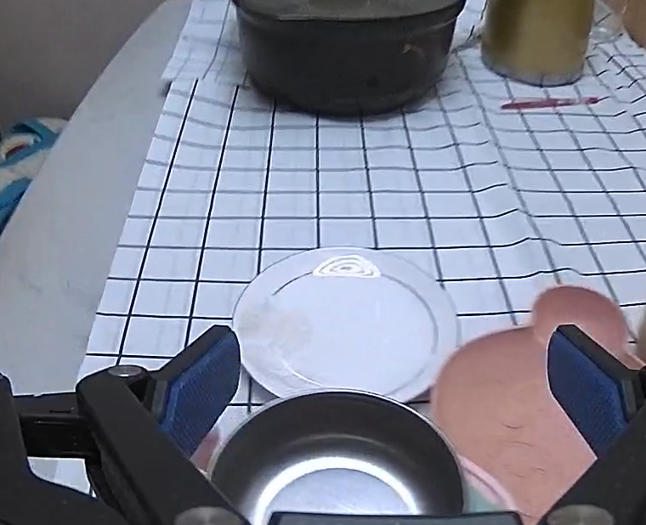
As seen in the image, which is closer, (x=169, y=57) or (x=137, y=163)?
(x=137, y=163)

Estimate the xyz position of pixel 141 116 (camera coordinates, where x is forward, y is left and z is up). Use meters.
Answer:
(0.671, 0.204, 0.156)

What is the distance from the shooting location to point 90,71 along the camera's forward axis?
1.144 m

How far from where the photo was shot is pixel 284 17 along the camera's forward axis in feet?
1.912

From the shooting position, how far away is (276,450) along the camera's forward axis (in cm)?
32.2

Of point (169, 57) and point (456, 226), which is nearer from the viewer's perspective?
point (456, 226)

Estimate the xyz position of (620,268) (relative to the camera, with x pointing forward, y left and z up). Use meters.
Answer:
(0.490, -0.248, -0.009)

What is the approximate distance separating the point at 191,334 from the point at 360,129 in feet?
1.024

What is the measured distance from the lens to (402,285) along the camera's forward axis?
18.95 inches

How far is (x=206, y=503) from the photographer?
69 mm

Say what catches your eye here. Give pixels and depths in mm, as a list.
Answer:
- small white plate (347, 327): 450 mm

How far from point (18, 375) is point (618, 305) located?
1.481 feet

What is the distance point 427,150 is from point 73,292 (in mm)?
364

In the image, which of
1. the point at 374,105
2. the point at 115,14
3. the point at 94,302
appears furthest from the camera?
the point at 115,14

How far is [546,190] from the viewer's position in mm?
572

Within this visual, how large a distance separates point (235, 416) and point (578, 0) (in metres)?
0.623

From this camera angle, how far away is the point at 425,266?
498mm

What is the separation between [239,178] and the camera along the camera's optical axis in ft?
1.924
